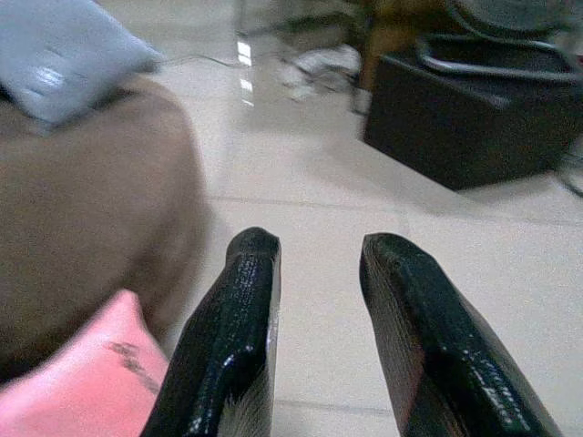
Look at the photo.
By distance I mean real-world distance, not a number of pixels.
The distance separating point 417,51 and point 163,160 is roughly 785 mm.
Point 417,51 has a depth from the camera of 1024 mm.
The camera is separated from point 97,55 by 637 mm.
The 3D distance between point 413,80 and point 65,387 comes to 987 mm.
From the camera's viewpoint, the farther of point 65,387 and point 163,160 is point 163,160.
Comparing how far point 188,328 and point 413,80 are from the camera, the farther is point 413,80.
